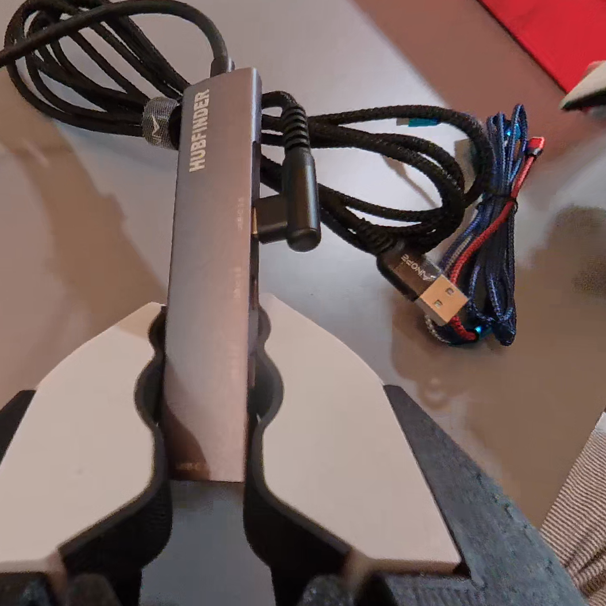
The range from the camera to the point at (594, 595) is 12 in.
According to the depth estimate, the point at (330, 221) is 6 in from the camera.
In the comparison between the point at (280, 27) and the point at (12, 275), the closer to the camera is the point at (12, 275).
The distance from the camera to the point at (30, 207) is 7 in.
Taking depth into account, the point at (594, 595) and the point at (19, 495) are 14 in apart.
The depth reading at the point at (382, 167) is 11 in.
